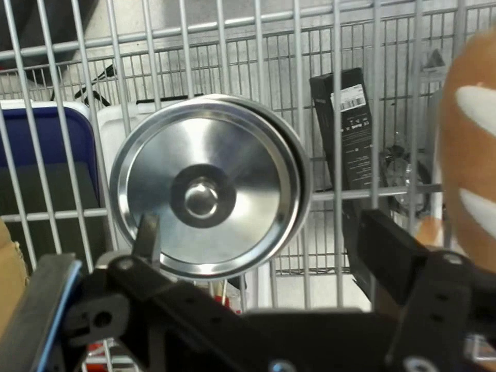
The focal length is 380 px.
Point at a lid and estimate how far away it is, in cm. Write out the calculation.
Location: (206, 171)
Edges: (135, 130), (281, 246)
Size in the image = √((281 - 135)² + (246 - 130)²) = 186 px
Real size ≈ 10.5 cm
Depth = focal length · real size / size in the image = 380 · 10.5 / 186 = 21.5 cm
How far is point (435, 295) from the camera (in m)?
0.092
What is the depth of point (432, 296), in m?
0.092
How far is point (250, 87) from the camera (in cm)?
80.9
